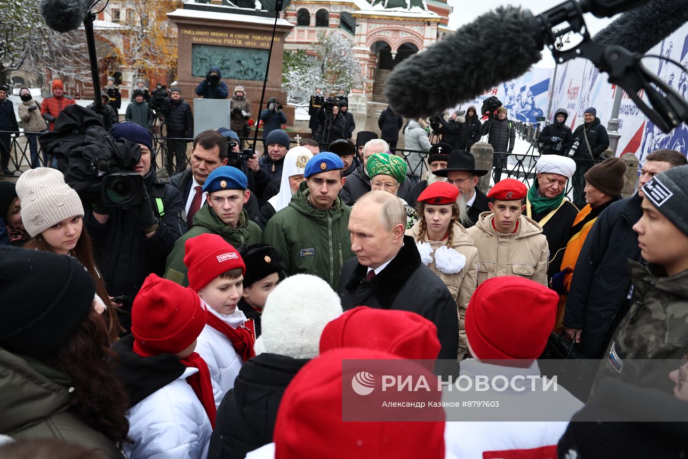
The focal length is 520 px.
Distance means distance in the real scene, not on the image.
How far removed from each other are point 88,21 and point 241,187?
4.95 ft

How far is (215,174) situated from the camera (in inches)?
145

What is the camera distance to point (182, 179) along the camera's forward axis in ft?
15.5

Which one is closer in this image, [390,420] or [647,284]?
[390,420]

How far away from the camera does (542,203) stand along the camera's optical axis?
4.84m

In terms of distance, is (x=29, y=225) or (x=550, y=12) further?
(x=29, y=225)

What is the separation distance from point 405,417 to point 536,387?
917 millimetres

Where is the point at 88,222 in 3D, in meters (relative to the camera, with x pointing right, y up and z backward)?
(-1.67, 0.04, -3.37)

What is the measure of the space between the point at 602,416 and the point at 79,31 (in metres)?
33.5

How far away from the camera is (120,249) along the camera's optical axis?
11.2 feet

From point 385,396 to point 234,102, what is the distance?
41.1 feet

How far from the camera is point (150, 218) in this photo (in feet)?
10.8

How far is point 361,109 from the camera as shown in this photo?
126 ft

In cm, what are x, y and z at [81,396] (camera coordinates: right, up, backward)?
(-78, -49, -152)

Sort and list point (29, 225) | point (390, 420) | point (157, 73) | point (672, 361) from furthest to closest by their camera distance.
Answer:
1. point (157, 73)
2. point (29, 225)
3. point (672, 361)
4. point (390, 420)

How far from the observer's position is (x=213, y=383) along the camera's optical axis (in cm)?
232

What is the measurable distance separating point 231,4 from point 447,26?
4200 cm

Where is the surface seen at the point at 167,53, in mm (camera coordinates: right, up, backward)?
(-12850, 12773, -37458)

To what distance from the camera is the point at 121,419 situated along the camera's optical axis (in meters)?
1.61

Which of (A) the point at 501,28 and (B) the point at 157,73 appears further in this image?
(B) the point at 157,73

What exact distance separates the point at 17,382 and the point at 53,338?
0.15m

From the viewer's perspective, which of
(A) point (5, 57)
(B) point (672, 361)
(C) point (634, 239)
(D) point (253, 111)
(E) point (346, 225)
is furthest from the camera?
(A) point (5, 57)

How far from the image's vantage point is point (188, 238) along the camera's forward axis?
342cm
